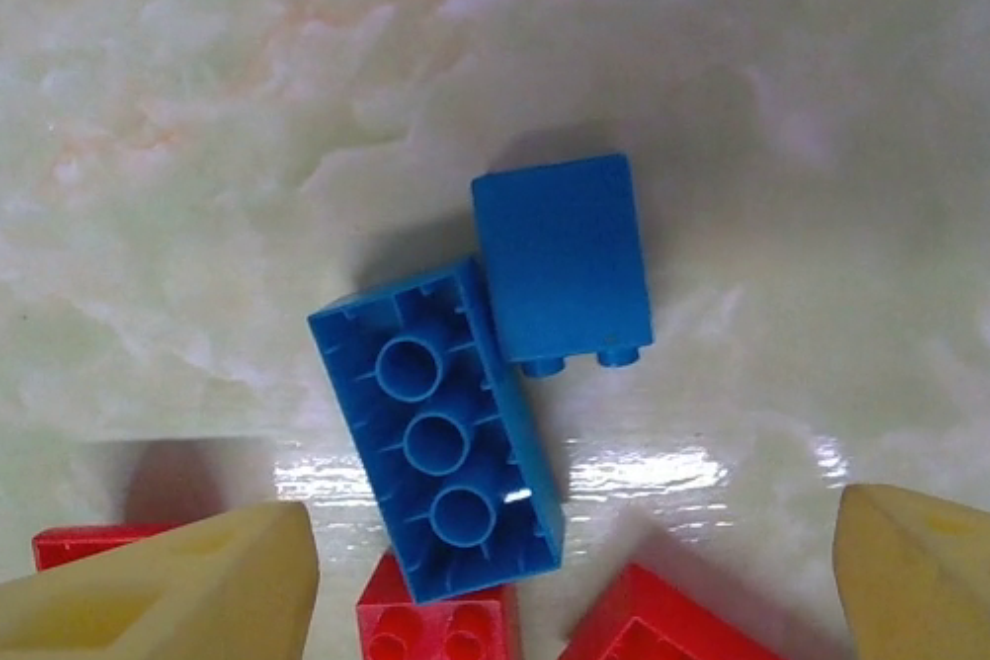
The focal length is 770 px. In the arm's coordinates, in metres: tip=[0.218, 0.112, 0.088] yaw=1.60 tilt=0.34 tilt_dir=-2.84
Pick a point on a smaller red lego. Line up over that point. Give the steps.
Smaller red lego: at (449, 651)
Spot straight below the gripper: (602, 371)
Gap right in the image ≈ -0.033 m
Gap up in the image ≈ -0.058 m
Image right, in the arm's axes = (cos(yaw), sin(yaw)) = (cos(1.60), sin(1.60)) = (-0.029, 1.000)
Image up, in the arm's axes = (-sin(yaw), cos(yaw)) = (-1.000, -0.029)
Move = gap right × image right + gap up × image up = -0.033 × (-0.029, 1.000) + (-0.058) × (-1.000, -0.029) = (0.059, -0.031) m
New position = tip + move = (0.218, 0.112) + (0.059, -0.031) = (0.277, 0.081) m
Length of the move = √(0.059² + (-0.031)²) = 0.067 m
Already lined up (within 0.02 m)? 0.067 ≥ 0.02, so no
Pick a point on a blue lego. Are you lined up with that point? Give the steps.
Blue lego: at (437, 413)
Spot straight below the gripper: (602, 371)
Gap right in the image ≈ -0.031 m
Gap up in the image ≈ -0.005 m
Image right, in the arm's axes = (cos(yaw), sin(yaw)) = (cos(1.60), sin(1.60)) = (-0.029, 1.000)
Image up, in the arm's axes = (-sin(yaw), cos(yaw)) = (-1.000, -0.029)
Move = gap right × image right + gap up × image up = -0.031 × (-0.029, 1.000) + (-0.005) × (-1.000, -0.029) = (0.006, -0.031) m
New position = tip + move = (0.218, 0.112) + (0.006, -0.031) = (0.224, 0.081) m
Length of the move = √(0.006² + (-0.031)²) = 0.032 m
Lined up (within 0.02 m)? 0.032 ≥ 0.02, so no
